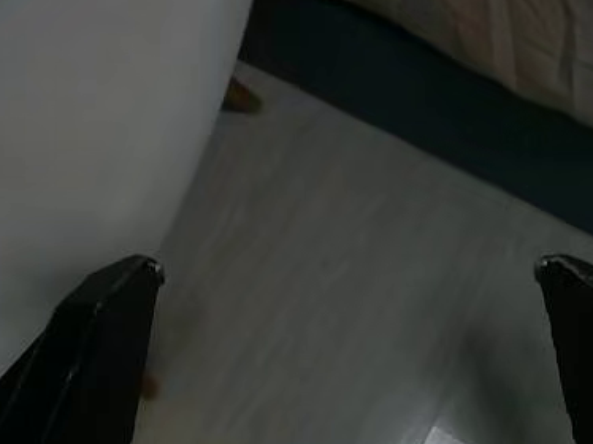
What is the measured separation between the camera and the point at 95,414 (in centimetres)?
8.0

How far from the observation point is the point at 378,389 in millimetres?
734

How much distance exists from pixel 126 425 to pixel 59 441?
0.024m

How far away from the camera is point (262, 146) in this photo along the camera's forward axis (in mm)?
863

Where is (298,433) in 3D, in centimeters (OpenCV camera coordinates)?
(0.3, 23.6, 72.4)

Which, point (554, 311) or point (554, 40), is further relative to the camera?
point (554, 40)

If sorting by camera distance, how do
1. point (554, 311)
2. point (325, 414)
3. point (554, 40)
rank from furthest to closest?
point (325, 414) → point (554, 40) → point (554, 311)

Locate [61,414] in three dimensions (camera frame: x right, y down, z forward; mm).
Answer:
(-26, 21, 71)

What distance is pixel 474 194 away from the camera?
0.816 m

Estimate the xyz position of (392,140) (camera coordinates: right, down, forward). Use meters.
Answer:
(0.127, -0.108, 0.851)

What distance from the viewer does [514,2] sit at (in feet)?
1.511

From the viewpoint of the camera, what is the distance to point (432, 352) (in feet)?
2.441

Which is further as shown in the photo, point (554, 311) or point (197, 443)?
point (197, 443)

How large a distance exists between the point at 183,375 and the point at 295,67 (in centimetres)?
40.0

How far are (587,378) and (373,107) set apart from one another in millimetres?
719

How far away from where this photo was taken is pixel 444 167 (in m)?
0.833

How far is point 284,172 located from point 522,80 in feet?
1.283

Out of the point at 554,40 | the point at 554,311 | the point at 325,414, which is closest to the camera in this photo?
the point at 554,311

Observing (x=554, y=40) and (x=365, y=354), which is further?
(x=365, y=354)

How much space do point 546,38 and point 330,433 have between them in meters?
0.470

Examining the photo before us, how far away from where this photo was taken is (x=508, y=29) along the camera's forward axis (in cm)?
48.2

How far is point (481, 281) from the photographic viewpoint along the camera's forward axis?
773 mm

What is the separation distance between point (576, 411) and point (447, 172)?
75.5 cm
